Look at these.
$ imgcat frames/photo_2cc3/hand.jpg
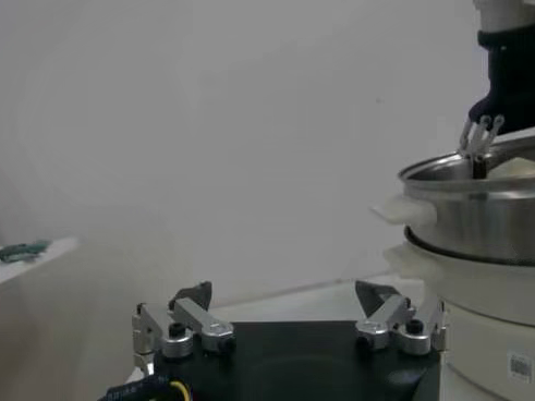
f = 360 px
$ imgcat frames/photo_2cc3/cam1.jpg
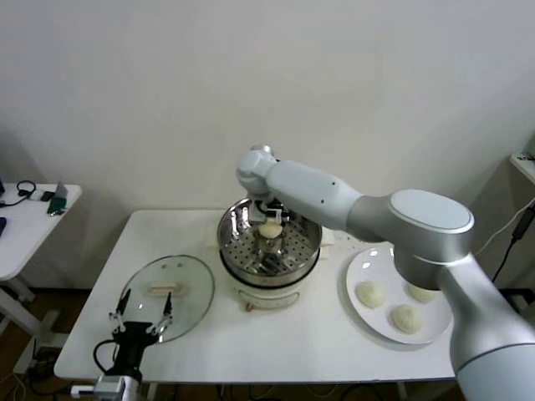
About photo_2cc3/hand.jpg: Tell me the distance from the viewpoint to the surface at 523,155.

0.494 m

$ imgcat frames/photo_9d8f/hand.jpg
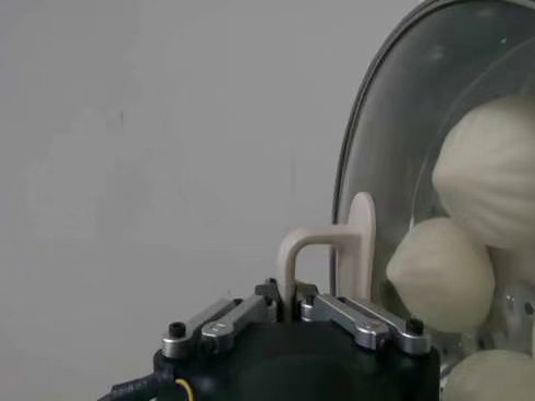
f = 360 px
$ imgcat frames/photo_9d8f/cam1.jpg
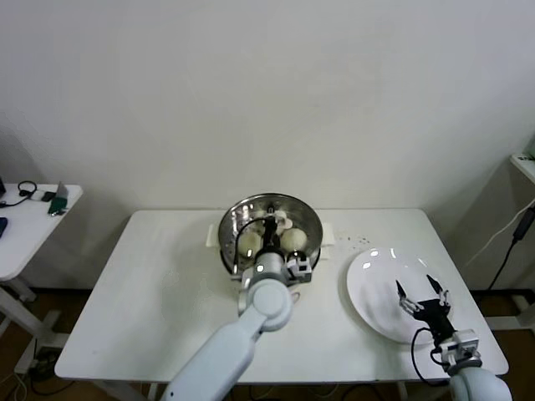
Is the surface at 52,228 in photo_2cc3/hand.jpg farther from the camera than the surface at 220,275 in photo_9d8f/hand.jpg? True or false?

True

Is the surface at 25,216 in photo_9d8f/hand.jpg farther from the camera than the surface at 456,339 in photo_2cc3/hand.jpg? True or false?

True

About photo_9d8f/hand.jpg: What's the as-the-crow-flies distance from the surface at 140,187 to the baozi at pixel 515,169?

0.403 m

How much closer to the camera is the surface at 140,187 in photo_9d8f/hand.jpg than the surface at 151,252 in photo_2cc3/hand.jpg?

0.274 m

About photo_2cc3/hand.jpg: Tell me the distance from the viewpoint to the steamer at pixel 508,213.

0.292 m

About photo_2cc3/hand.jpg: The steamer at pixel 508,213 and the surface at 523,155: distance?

0.265 m

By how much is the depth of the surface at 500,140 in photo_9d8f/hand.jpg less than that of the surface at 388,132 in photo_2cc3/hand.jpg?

0.493 m

